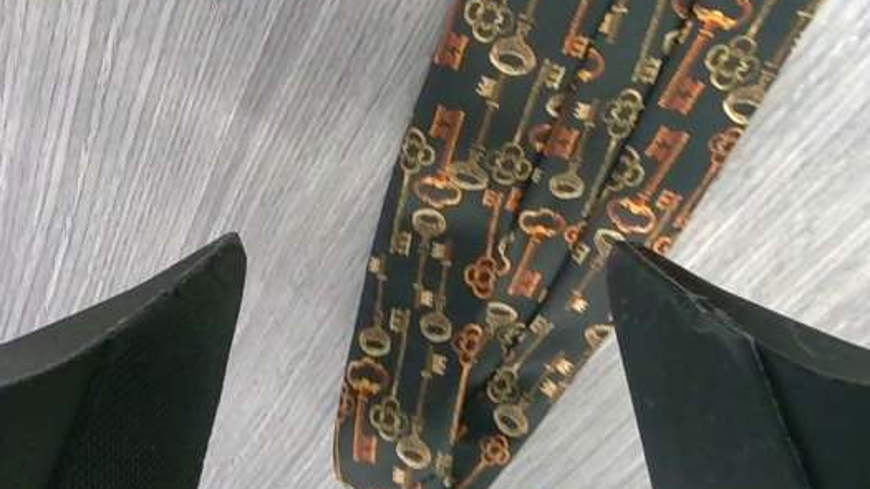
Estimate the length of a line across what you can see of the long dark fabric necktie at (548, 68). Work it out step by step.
True size ≈ 7.3 cm
Edges: (452, 12), (718, 169)
Apparent size = √((718 - 452)² + (169 - 12)²) = 309 px
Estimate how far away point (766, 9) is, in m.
0.137
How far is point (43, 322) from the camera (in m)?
0.239
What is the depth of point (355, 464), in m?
0.185
